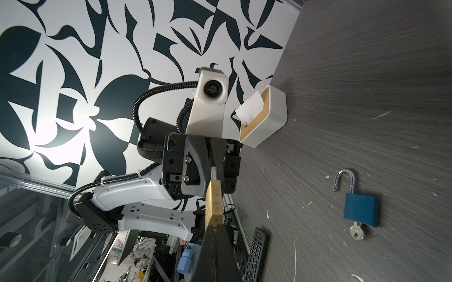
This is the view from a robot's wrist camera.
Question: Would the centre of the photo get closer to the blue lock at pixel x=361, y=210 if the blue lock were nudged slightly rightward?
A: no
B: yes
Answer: A: no

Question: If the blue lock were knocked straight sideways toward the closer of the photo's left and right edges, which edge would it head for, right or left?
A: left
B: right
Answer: B: right

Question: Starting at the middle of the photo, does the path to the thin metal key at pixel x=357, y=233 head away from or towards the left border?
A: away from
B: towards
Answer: A: away from

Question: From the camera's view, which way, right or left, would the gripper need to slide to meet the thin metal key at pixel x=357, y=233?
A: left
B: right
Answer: B: right

